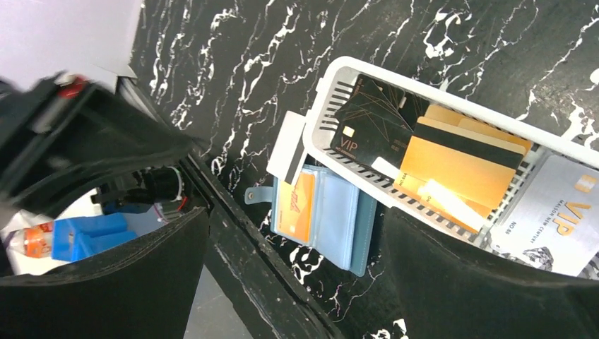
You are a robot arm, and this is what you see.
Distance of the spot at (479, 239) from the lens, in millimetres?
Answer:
approximately 253 millimetres
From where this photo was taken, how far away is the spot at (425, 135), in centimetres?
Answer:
approximately 27.4 centimetres
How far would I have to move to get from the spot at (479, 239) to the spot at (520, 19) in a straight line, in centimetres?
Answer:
approximately 18.0 centimetres
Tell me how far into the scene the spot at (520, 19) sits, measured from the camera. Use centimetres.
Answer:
approximately 24.1 centimetres
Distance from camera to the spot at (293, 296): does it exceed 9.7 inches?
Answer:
yes
